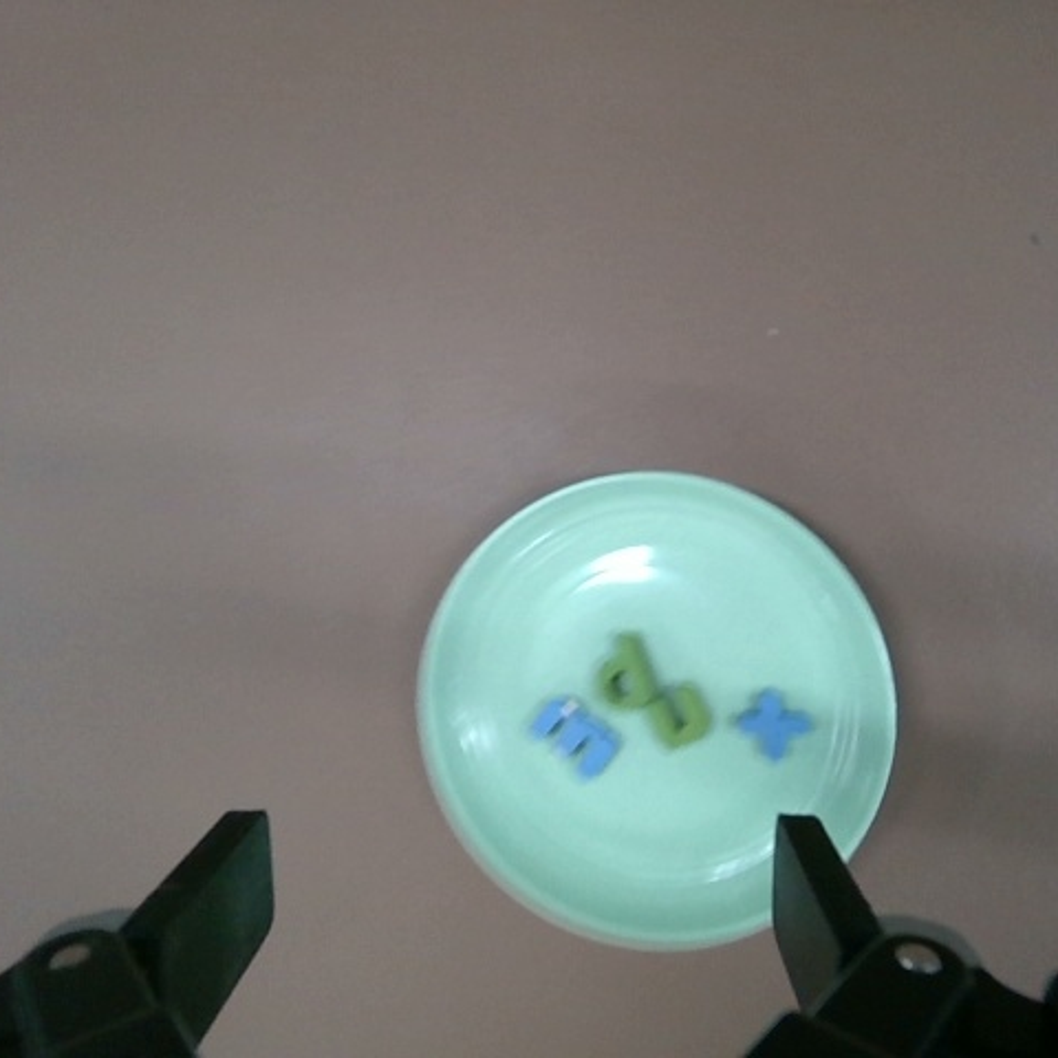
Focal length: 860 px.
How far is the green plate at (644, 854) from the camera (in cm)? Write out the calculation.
Physical size ≈ 20.2 cm
Edge pixels: (475, 859), (834, 556)
Size in pixels = √((834 - 475)² + (859 - 556)²) = 470 px
Depth = focal length · physical size / size in pixels = 860 · 20.2 / 470 = 37.0 cm
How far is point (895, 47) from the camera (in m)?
0.36
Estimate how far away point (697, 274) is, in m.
0.38
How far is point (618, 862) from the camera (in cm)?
37.7
